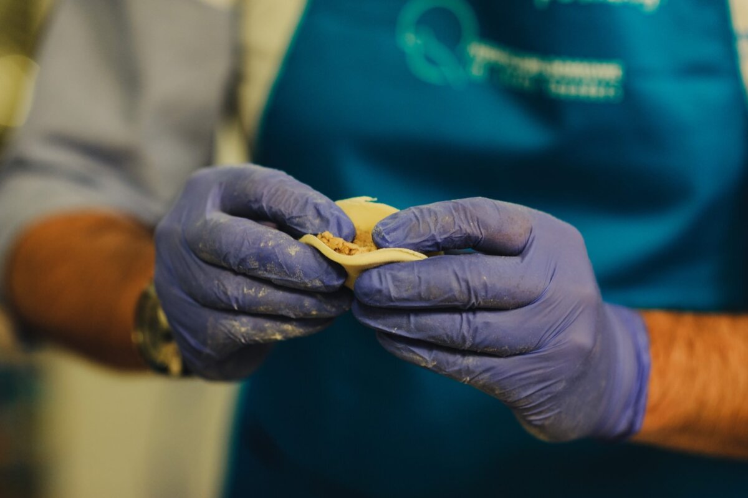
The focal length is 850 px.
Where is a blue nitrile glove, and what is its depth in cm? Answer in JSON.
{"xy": [510, 315], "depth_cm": 41.6}
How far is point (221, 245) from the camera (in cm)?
42.2
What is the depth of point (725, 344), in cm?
48.3
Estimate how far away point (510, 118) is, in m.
0.523
